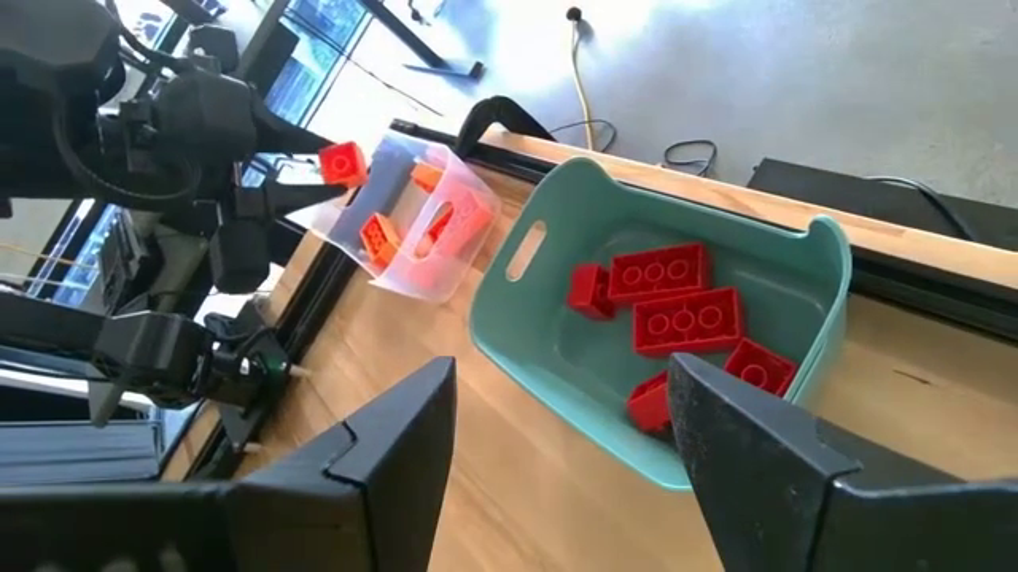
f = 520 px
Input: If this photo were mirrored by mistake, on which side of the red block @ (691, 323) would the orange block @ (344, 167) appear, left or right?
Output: right
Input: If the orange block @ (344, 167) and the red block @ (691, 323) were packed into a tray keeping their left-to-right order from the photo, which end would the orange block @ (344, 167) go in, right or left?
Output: left
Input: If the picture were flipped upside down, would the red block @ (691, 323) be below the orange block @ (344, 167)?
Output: no
